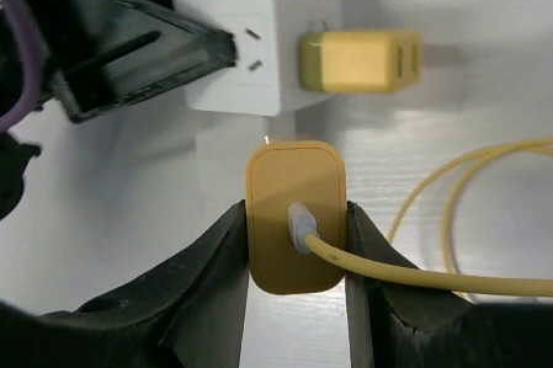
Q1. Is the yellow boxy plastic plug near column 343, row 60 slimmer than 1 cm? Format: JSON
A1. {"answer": false}

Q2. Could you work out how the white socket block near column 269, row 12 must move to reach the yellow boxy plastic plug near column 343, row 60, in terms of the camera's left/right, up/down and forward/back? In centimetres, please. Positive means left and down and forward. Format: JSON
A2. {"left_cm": -3, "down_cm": 2, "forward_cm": 0}

